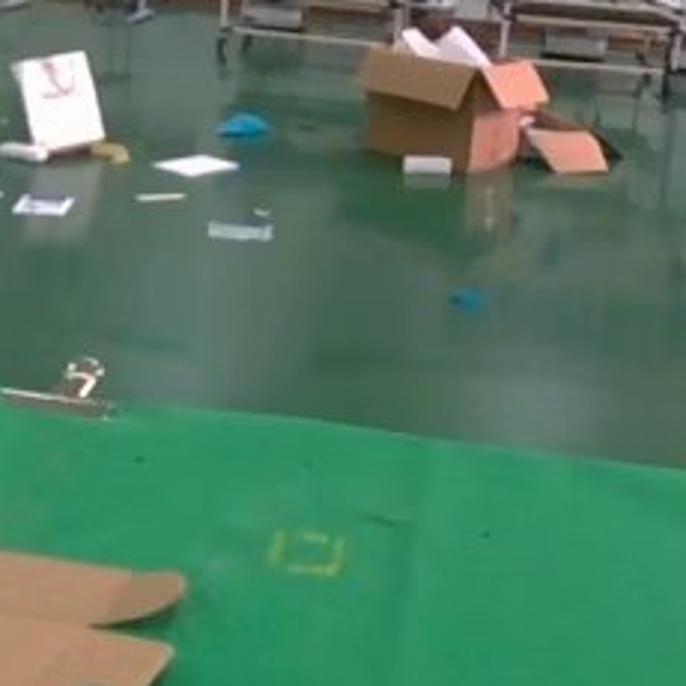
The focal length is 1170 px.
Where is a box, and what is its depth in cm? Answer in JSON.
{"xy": [428, 108], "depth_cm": 424.5}
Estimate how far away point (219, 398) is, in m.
2.546
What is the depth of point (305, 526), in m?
0.653
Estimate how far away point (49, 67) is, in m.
4.041
